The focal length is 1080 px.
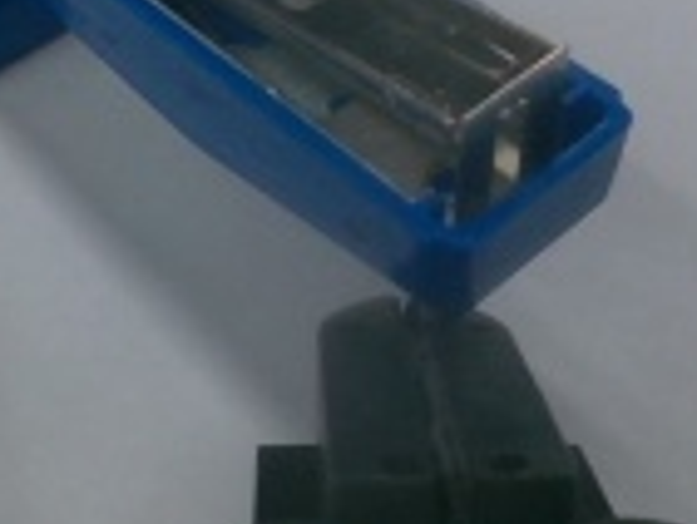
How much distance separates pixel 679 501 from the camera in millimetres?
119

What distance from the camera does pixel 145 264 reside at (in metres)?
0.13

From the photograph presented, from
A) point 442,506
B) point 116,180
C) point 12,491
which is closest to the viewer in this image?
point 442,506

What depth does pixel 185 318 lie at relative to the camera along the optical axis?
0.13 metres

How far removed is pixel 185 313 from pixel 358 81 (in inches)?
2.07

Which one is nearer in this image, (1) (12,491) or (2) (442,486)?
(2) (442,486)

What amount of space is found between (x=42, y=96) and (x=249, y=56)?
0.197 ft

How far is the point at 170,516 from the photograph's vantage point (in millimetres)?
116

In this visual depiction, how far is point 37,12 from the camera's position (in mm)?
150

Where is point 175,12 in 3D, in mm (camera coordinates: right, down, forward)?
(-19, -26, 115)

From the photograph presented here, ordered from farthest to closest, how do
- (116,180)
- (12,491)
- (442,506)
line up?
(116,180)
(12,491)
(442,506)

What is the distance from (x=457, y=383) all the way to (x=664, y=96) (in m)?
0.08

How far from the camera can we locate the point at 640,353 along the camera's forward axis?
0.425ft

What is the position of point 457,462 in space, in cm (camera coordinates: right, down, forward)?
(0.8, 1.4, 7.6)

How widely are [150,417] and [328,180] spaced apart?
1.94 inches

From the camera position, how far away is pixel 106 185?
141mm

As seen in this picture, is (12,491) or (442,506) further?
(12,491)

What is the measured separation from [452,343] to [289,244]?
0.157 feet

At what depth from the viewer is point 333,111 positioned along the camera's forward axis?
0.09m

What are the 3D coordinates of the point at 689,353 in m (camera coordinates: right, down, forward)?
(0.041, 0.011, 0.130)

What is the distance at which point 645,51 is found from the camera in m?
0.16

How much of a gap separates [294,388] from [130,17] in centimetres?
4.5
